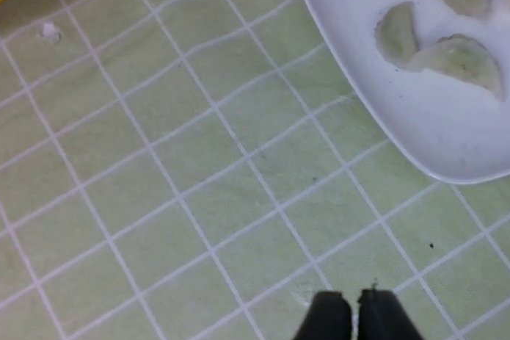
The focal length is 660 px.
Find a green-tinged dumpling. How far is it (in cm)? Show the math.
Location: (458, 57)
Endpoints: (458, 79), (472, 39)
Size in pixels = √((472 - 458)² + (79 - 39)²) = 42 px
Real size ≈ 2.5 cm
Depth = focal length × real size / size in pixels = 660 × 2.5 / 42 = 39.3 cm
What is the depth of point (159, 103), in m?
0.42
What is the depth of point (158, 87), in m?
0.43
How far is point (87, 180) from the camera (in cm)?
41.1
